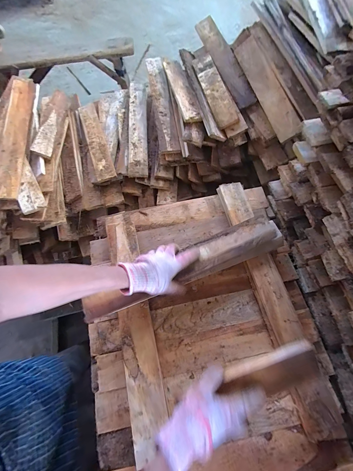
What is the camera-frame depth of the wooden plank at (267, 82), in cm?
72.9
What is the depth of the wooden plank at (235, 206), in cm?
62.4
